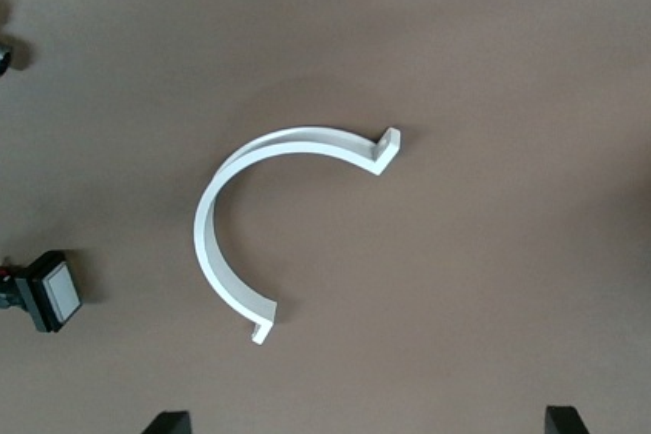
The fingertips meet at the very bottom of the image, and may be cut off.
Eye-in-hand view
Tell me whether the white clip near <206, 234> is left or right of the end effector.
left

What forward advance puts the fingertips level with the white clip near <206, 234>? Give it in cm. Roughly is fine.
around 25 cm

